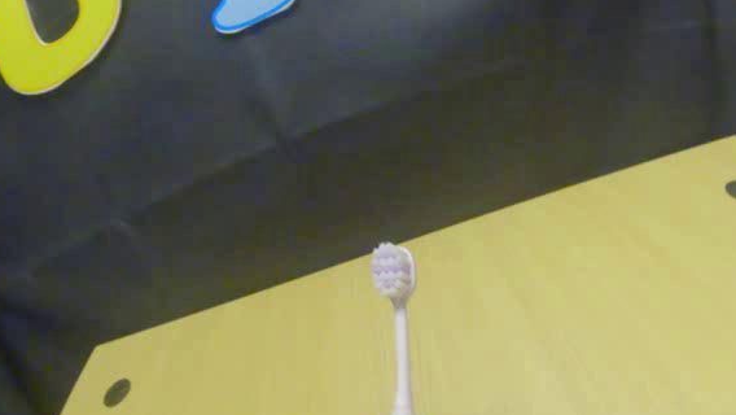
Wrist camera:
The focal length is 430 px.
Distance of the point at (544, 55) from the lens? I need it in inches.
I'd say 18.1 in.
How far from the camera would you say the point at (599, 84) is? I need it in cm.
Around 47.9 cm.
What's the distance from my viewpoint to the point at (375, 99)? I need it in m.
Around 0.481 m.
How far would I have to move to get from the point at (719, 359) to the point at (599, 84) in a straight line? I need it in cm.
It's about 41.7 cm.
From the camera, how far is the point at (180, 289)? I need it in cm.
It's 59.2 cm away.
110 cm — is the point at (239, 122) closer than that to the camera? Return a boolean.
True
